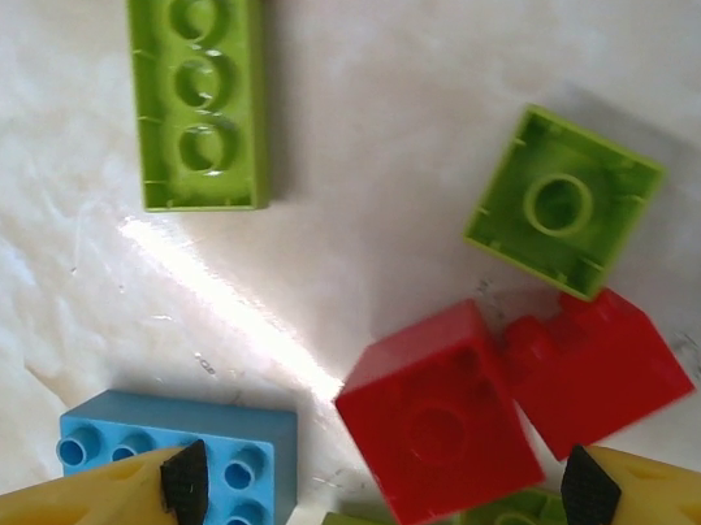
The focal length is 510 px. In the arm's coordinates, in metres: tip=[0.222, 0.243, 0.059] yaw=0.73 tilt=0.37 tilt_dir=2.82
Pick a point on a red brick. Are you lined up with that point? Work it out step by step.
Red brick: pixel (437, 412)
Spot straight below the gripper: (391, 449)
Offset right in the picture ~ 0.009 m
Offset up in the picture ~ 0.008 m
Picture right, in the arm's axes = (cos(yaw), sin(yaw)) = (cos(0.73), sin(0.73)) = (0.745, 0.667)
Picture up, in the arm's axes = (-sin(yaw), cos(yaw)) = (-0.667, 0.745)
Move = offset right * picture right + offset up * picture up = 0.009 * (0.745, 0.667) + 0.008 * (-0.667, 0.745) = (0.001, 0.012) m
Target = tip + move = (0.222, 0.243) + (0.001, 0.012) = (0.223, 0.255) m
Distance to move = sqrt(0.001**2 + 0.012**2) = 0.012 m
Lined up (within 0.02 m)? 0.012 < 0.02, so yes
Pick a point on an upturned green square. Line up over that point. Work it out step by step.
Upturned green square: pixel (563, 202)
Spot straight below the gripper: (391, 449)
Offset right in the picture ~ 0.035 m
Offset up in the picture ~ 0.050 m
Picture right, in the arm's axes = (cos(yaw), sin(yaw)) = (cos(0.73), sin(0.73)) = (0.745, 0.667)
Picture up, in the arm's axes = (-sin(yaw), cos(yaw)) = (-0.667, 0.745)
Move = offset right * picture right + offset up * picture up = 0.035 * (0.745, 0.667) + 0.050 * (-0.667, 0.745) = (-0.007, 0.061) m
Target = tip + move = (0.222, 0.243) + (-0.007, 0.061) = (0.215, 0.304) m
Distance to move = sqrt((-0.007)**2 + 0.061**2) = 0.061 m
Lined up before moving (within 0.02 m)? 0.061 >= 0.02, so no
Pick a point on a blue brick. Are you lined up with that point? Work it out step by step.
Blue brick: pixel (271, 446)
Spot straight below the gripper: (391, 449)
Offset right in the picture ~ -0.036 m
Offset up in the picture ~ -0.013 m
Picture right, in the arm's axes = (cos(yaw), sin(yaw)) = (cos(0.73), sin(0.73)) = (0.745, 0.667)
Picture up, in the arm's axes = (-sin(yaw), cos(yaw)) = (-0.667, 0.745)
Move = offset right * picture right + offset up * picture up = -0.036 * (0.745, 0.667) + (-0.013) * (-0.667, 0.745) = (-0.018, -0.034) m
Target = tip + move = (0.222, 0.243) + (-0.018, -0.034) = (0.204, 0.209) m
Distance to move = sqrt((-0.018)**2 + (-0.034)**2) = 0.038 m
Lined up (within 0.02 m)? 0.038 >= 0.02, so no
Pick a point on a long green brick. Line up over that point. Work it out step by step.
Long green brick: pixel (198, 85)
Spot straight below the gripper: (391, 449)
Offset right in the picture ~ -0.055 m
Offset up in the picture ~ 0.080 m
Picture right, in the arm's axes = (cos(yaw), sin(yaw)) = (cos(0.73), sin(0.73)) = (0.745, 0.667)
Picture up, in the arm's axes = (-sin(yaw), cos(yaw)) = (-0.667, 0.745)
Move = offset right * picture right + offset up * picture up = -0.055 * (0.745, 0.667) + 0.080 * (-0.667, 0.745) = (-0.094, 0.023) m
Target = tip + move = (0.222, 0.243) + (-0.094, 0.023) = (0.128, 0.266) m
Distance to move = sqrt((-0.094)**2 + 0.023**2) = 0.097 m
Lined up before moving (within 0.02 m)? 0.097 >= 0.02, so no
